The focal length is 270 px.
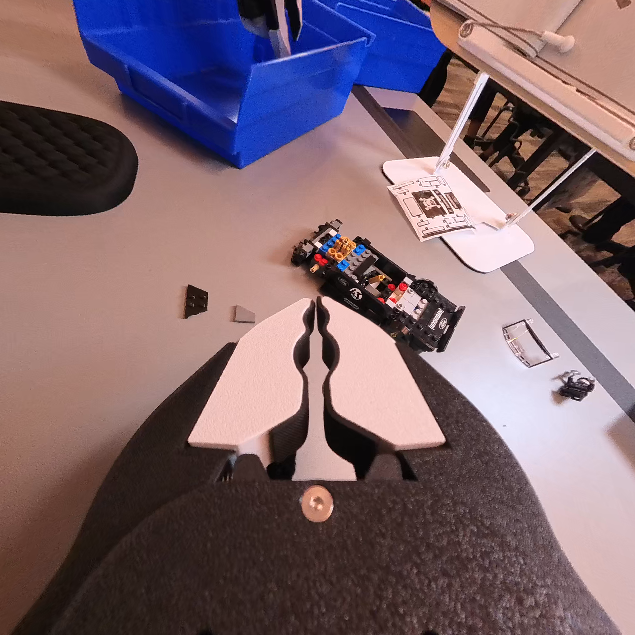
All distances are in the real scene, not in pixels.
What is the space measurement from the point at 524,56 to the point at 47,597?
0.430 m

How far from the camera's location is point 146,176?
0.888 ft

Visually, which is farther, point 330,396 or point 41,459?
point 41,459

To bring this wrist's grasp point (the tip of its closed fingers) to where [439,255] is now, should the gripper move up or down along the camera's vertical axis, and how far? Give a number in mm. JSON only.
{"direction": "up", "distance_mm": 69}

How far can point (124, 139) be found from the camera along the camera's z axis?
267 millimetres

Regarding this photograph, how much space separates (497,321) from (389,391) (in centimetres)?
29.1

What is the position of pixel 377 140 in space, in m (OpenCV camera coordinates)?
(0.101, -0.298, 0.447)

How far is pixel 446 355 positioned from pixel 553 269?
278mm

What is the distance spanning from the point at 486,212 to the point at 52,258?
51.9 centimetres

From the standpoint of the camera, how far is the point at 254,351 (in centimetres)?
9.2

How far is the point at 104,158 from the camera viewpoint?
0.244 metres

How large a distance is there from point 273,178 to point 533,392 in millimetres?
367

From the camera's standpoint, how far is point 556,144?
1.492 m

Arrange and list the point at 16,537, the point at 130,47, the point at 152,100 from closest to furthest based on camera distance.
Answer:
the point at 16,537 → the point at 152,100 → the point at 130,47

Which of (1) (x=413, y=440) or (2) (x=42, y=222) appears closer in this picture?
(1) (x=413, y=440)

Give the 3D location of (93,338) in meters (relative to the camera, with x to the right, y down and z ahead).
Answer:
(-0.155, 0.015, 0.184)

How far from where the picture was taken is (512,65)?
25.0 centimetres

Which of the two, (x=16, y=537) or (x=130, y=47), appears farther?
(x=130, y=47)

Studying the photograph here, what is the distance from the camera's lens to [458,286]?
1.031ft

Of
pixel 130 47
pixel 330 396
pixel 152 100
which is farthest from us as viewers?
pixel 130 47

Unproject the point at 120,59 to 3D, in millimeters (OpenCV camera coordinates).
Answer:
(-200, -263, 271)

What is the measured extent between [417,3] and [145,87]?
65.22 inches

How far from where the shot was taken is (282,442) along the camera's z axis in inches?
2.74

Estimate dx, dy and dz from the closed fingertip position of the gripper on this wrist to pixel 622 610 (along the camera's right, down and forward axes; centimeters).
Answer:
(21.5, 21.4, 4.3)

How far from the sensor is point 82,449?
0.154 metres

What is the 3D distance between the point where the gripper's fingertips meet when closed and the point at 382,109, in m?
0.557

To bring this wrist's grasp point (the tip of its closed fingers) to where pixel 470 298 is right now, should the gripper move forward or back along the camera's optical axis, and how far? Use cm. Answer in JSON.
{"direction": "forward", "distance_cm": 16.5}
